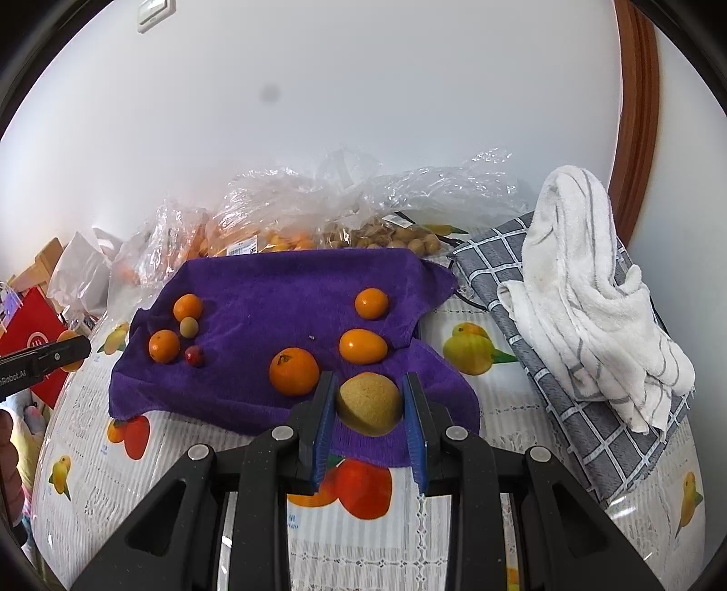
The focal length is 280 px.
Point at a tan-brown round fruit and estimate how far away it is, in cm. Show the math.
Pixel: (369, 403)
Edge pixels: (357, 432), (382, 375)
Size in the image = sqrt((382 - 357)**2 + (432 - 375)**2) = 62 px
Physical size ~ 2.5 cm
Depth = focal length * physical size / size in the image = 280 * 2.5 / 62 = 11.3 cm
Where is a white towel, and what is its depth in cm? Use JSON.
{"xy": [594, 331], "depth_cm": 17.7}
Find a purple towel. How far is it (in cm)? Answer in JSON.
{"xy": [271, 302], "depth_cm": 31.9}
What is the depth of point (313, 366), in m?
0.225
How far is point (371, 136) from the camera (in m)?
0.346
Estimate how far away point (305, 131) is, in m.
0.341
